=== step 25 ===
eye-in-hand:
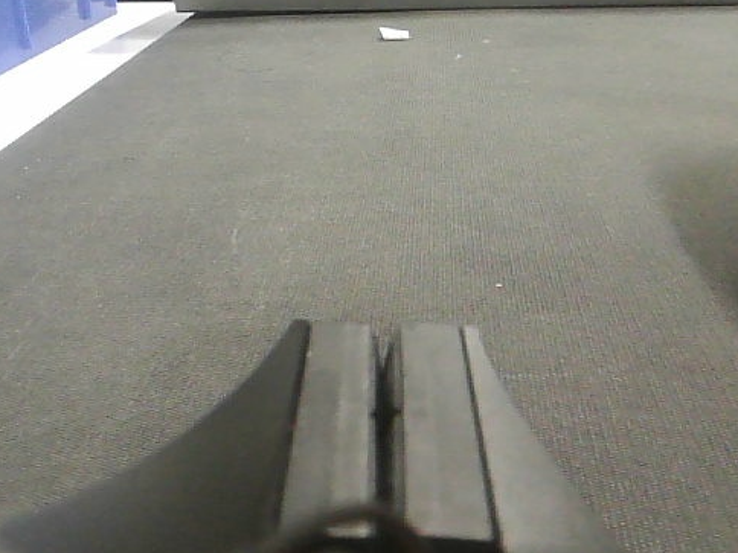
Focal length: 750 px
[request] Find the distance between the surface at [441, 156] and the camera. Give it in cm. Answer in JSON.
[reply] {"value_cm": 54.2}
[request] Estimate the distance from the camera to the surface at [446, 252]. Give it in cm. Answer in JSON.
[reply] {"value_cm": 41.7}
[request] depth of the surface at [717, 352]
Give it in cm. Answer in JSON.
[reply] {"value_cm": 33.2}
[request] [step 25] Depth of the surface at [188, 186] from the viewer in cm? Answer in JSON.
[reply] {"value_cm": 51.1}
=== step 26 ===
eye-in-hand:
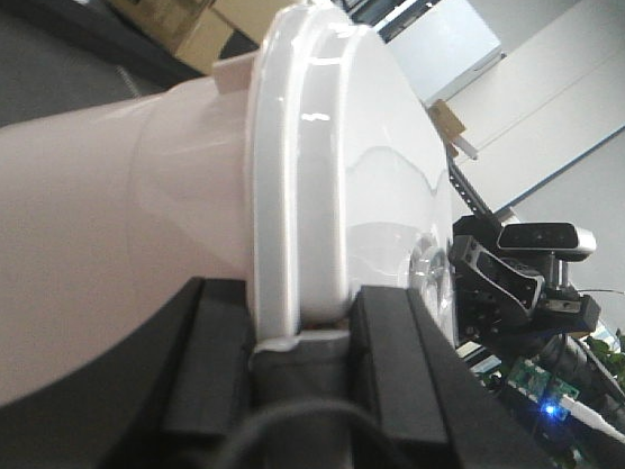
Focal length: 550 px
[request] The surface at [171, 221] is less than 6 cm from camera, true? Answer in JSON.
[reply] {"value": false}
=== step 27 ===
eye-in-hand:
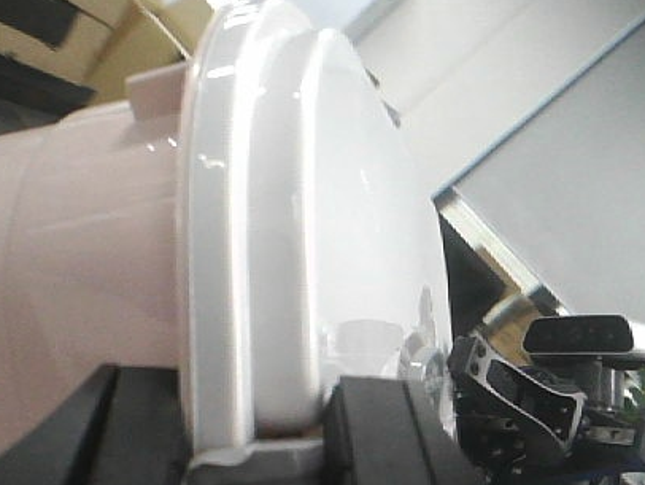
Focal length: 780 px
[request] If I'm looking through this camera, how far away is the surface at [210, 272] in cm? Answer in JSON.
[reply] {"value_cm": 10.2}
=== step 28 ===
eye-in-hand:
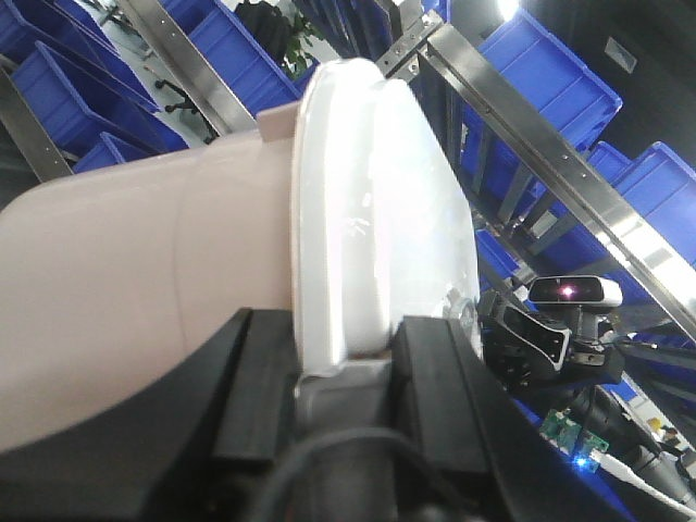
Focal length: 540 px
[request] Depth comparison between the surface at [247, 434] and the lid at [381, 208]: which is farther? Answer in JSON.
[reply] {"value": "lid at [381, 208]"}
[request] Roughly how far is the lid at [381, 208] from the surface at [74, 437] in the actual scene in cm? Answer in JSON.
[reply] {"value_cm": 6.8}
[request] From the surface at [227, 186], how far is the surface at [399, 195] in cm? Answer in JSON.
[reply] {"value_cm": 4.7}
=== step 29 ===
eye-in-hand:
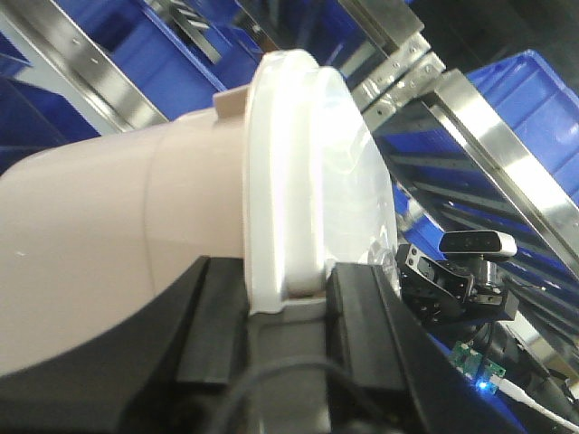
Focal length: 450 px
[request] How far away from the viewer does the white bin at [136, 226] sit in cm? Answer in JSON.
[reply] {"value_cm": 14.0}
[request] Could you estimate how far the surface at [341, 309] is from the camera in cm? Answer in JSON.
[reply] {"value_cm": 8.8}
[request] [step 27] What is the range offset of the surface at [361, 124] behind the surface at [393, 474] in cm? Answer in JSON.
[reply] {"value_cm": 5.9}
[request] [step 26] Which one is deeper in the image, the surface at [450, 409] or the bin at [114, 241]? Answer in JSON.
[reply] {"value": "bin at [114, 241]"}
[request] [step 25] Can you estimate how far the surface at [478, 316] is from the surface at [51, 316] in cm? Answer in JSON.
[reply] {"value_cm": 20.9}
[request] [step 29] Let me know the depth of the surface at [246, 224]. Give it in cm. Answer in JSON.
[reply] {"value_cm": 9.9}
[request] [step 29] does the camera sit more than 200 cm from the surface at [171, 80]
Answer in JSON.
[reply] {"value": false}
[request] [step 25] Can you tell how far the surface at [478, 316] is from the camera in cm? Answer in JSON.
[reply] {"value_cm": 36.2}
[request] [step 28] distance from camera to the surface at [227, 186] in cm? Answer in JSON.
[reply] {"value_cm": 14.7}
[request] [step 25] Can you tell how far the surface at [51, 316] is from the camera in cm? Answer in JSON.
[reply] {"value_cm": 37.4}
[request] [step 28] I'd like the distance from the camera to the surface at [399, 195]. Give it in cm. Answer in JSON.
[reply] {"value_cm": 13.9}
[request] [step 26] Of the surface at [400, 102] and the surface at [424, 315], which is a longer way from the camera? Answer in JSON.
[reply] {"value": "surface at [400, 102]"}
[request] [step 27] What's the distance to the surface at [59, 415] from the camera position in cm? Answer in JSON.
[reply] {"value_cm": 9.5}
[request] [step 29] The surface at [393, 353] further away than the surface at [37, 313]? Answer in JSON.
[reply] {"value": false}
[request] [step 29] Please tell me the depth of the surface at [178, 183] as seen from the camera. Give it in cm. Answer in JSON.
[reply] {"value_cm": 13.5}
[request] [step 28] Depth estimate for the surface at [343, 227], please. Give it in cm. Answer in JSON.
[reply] {"value_cm": 10.7}
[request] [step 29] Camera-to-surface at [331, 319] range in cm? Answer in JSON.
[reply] {"value_cm": 9.0}
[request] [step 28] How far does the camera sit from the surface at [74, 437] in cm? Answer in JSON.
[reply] {"value_cm": 6.8}
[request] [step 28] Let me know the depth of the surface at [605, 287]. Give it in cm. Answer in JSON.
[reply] {"value_cm": 46.8}
